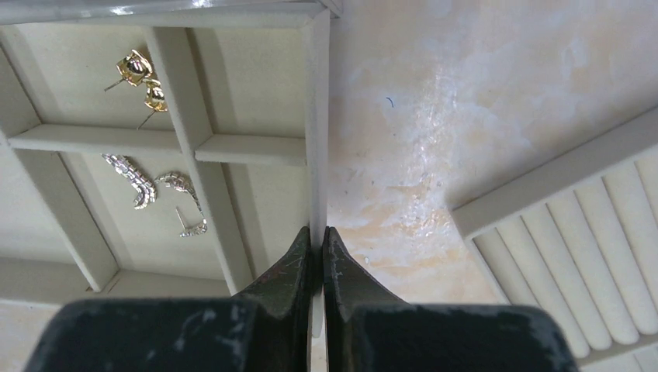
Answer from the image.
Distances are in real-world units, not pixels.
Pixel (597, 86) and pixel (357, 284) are 0.178 m apart.
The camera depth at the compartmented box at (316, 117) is 0.100 m.
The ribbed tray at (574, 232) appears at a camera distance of 0.194 m.
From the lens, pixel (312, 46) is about 0.089 m away.
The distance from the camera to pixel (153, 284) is 0.170 m.
